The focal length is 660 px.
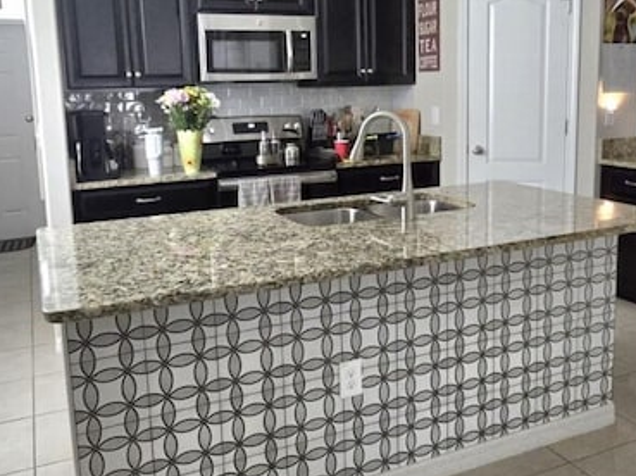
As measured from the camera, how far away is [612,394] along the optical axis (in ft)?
9.76

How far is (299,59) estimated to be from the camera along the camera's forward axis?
423 centimetres

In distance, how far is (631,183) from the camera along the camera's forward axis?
3.90 metres

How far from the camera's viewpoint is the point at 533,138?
13.7 ft

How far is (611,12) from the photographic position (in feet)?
12.6

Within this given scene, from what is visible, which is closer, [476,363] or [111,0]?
[476,363]

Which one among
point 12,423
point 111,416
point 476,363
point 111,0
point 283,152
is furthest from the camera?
point 283,152

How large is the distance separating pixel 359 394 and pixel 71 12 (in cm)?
273

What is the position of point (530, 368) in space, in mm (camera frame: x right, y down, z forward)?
(817, 497, 2554)

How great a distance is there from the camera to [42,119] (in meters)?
3.43

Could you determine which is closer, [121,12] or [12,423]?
[12,423]

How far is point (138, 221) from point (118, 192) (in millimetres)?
1267

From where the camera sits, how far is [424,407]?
7.85 feet

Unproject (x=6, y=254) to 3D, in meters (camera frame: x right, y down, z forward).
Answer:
(-2.66, 0.13, 5.84)

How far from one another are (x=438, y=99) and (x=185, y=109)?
1.72 m

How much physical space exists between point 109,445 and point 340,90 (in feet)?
11.1

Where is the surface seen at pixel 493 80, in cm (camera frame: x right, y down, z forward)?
(114, -102, 417)

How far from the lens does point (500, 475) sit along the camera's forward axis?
96.6 inches

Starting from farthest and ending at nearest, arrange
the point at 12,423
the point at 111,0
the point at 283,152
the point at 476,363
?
1. the point at 283,152
2. the point at 111,0
3. the point at 12,423
4. the point at 476,363

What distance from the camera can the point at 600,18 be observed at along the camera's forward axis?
12.5ft

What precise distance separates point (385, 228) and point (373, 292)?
234 mm

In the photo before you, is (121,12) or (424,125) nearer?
(121,12)

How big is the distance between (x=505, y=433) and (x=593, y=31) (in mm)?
2561
